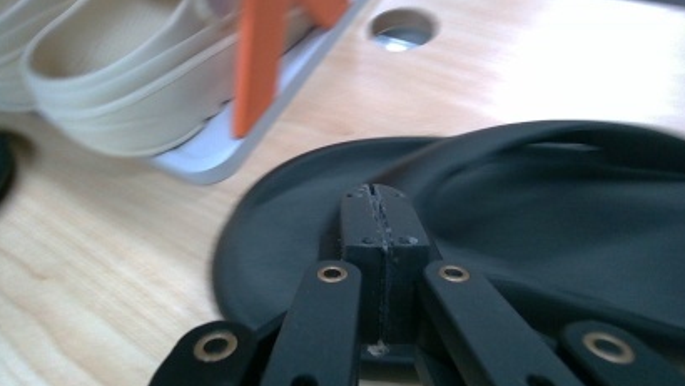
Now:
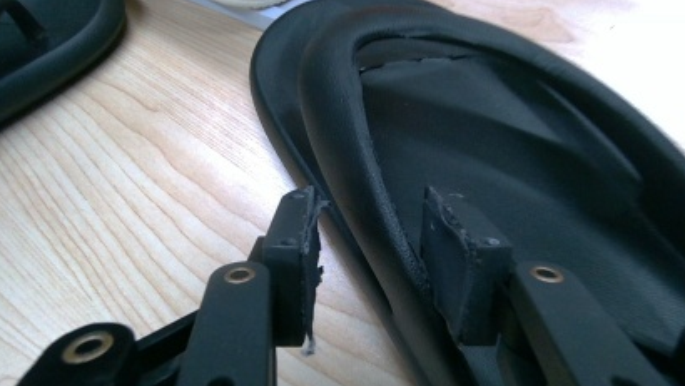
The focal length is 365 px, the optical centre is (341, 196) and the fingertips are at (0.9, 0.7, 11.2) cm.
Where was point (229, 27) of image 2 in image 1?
[126, 168]
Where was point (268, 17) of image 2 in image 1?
[166, 162]
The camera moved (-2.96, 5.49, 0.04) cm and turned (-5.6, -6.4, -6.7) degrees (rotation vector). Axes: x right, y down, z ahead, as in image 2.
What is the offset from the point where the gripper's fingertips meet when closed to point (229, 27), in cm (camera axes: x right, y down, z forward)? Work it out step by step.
Match in image 1: (126, 168)
Lens distortion: small
With the camera's turn undone = (126, 168) rotated by (5.6, 6.4, 6.7) degrees = (181, 113)
Parallax in y = 113 - 27 = 86 px
Pixels from centre = 113 - 196 = -83 px
Depth = (focal length * move down - pixels from centre * move ahead) / parallax = (365 * 5.49 - (-83) * 0.04) / 86 = (2003.85 - (-3.32)) / 86 = 2007.17 / 86 = 23.3 cm
Right of the camera = (x - centre x) * depth / focal length = (229 - 341) * 23.3 / 365 = -7.1 cm
Down from the camera = (y - centre y) * depth / focal length = (27 - 196) * 23.3 / 365 = -10.8 cm
From the fingertips = (right, down, depth) - fingertips = (-7.1, -10.8, 23.3) - (0.9, 0.7, 11.2) = (-8.0, -11.5, 12.1) cm
Is that point where the fingertips would close? no
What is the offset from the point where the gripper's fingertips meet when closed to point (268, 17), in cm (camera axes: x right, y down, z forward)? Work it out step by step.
Match in image 1: (166, 162)
Lens distortion: small
With the camera's turn undone = (166, 162) rotated by (5.6, 6.4, 6.7) degrees = (218, 111)
Parallax in y = 111 - 17 = 94 px
Pixels from centre = 111 - 196 = -85 px
Depth = (focal length * move down - pixels from centre * move ahead) / parallax = (365 * 5.49 - (-85) * 0.04) / 94 = (2003.85 - (-3.4)) / 94 = 2007.25 / 94 = 21.4 cm
Right of the camera ~ -4.3 cm
Down from the camera ~ -10.6 cm
From the fingertips = (right, down, depth) - fingertips = (-4.3, -10.6, 21.4) - (0.9, 0.7, 11.2) = (-5.2, -11.3, 10.2) cm
Is that point where the fingertips would close? no
